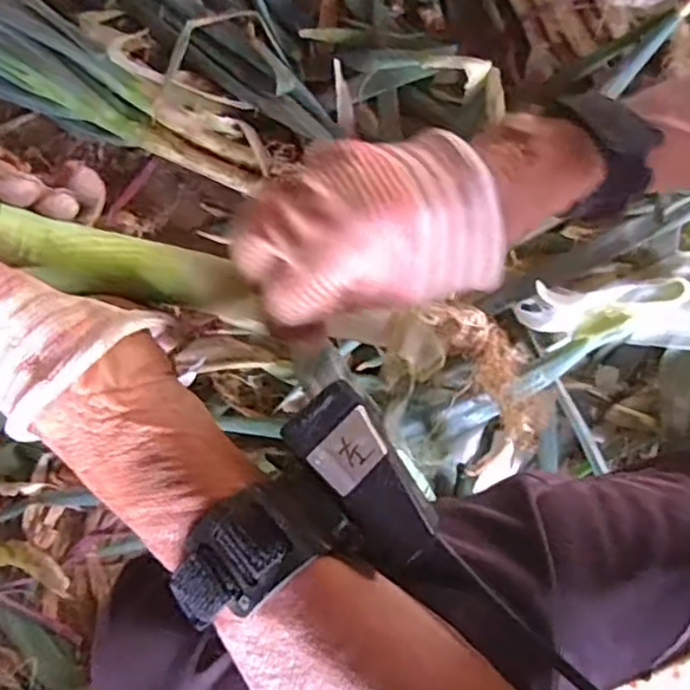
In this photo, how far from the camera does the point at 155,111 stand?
2.610 feet

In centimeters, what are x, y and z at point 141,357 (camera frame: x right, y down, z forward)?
(-8.0, 0.5, 26.6)

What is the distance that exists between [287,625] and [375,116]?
719mm

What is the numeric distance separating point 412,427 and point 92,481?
0.467m

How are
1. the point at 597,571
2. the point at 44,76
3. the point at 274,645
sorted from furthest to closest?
the point at 44,76
the point at 597,571
the point at 274,645

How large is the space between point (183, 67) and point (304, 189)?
2.169 ft

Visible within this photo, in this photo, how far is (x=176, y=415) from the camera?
0.260 metres

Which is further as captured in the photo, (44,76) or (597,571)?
(44,76)

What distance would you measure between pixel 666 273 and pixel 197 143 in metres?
0.535

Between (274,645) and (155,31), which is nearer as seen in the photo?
(274,645)

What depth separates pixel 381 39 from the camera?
850 mm

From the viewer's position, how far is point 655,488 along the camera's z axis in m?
0.334

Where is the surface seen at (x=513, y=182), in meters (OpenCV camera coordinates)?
(0.069, -0.067, 0.282)

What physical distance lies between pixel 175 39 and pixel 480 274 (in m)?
0.720

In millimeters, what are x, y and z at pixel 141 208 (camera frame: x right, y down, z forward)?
(-254, -170, 847)

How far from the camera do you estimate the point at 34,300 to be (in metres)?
0.238

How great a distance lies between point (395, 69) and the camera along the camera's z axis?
0.821 meters

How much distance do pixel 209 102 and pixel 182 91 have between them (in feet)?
0.108

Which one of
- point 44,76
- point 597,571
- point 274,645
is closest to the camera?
point 274,645

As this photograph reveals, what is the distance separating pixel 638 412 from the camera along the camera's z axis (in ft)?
2.147

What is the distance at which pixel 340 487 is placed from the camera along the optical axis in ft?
0.838

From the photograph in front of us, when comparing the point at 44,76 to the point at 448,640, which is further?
the point at 44,76

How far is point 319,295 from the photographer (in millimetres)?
270
